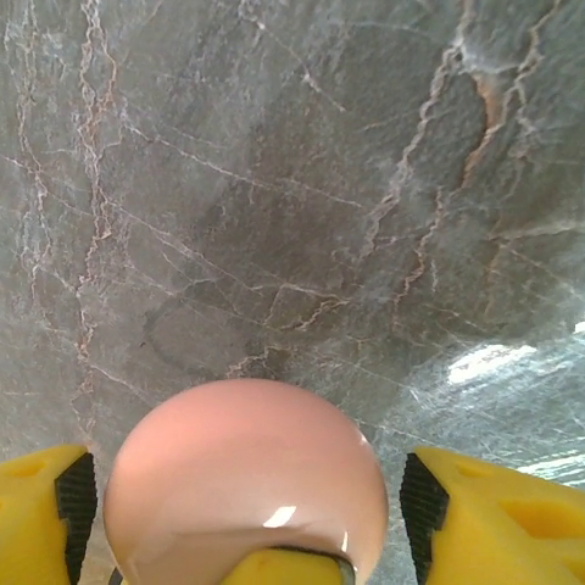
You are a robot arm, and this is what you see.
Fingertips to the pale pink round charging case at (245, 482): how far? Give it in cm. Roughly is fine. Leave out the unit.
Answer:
2
